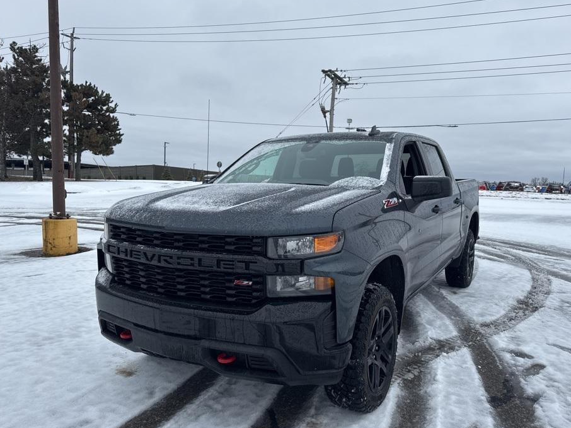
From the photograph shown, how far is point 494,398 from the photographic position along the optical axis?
270 centimetres

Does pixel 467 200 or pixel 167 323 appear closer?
pixel 167 323

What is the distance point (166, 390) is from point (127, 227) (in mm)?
1116

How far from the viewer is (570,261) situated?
7.70 meters

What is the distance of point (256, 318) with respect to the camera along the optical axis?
212 cm

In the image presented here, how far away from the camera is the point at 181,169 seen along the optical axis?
58.1 meters

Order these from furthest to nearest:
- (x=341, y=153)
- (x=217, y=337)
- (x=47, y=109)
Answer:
1. (x=47, y=109)
2. (x=341, y=153)
3. (x=217, y=337)

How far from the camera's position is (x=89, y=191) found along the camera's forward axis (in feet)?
88.6

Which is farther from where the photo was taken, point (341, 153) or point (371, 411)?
point (341, 153)

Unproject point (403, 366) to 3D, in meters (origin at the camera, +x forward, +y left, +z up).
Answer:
(3.15, -0.89, -1.15)

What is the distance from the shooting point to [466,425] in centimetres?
237

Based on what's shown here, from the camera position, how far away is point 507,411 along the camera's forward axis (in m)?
2.53

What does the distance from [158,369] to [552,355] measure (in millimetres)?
3103

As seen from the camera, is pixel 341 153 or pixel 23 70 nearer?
pixel 341 153

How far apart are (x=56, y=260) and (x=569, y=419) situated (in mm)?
6960

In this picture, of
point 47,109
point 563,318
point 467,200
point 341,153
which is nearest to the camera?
point 341,153

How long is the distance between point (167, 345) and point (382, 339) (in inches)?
49.8

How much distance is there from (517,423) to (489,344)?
1.26 meters

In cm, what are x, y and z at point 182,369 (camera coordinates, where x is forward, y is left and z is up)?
(314, 76, -114)

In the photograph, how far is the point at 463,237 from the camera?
5073 mm

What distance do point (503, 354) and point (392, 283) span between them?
130cm

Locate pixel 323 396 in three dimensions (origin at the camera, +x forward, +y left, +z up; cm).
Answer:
(272, -25, -118)

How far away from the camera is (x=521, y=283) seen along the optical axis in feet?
19.3
